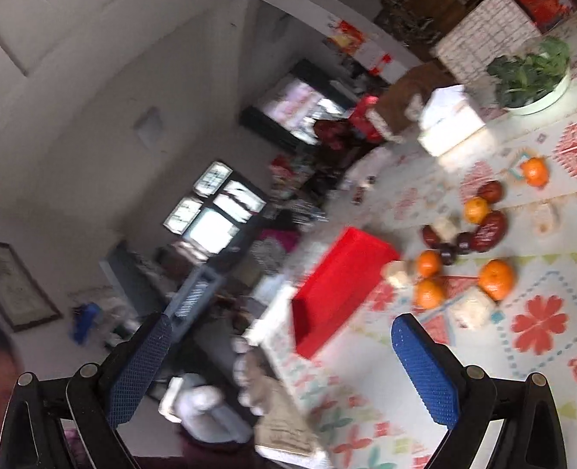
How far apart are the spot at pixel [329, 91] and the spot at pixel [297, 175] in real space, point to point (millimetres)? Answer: 3399 millimetres
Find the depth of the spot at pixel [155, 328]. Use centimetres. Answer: 9.1 centimetres
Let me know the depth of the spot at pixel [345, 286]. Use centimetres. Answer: 49.7 centimetres
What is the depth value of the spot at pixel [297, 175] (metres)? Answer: 4.473 metres
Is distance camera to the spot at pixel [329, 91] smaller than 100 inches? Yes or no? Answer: No
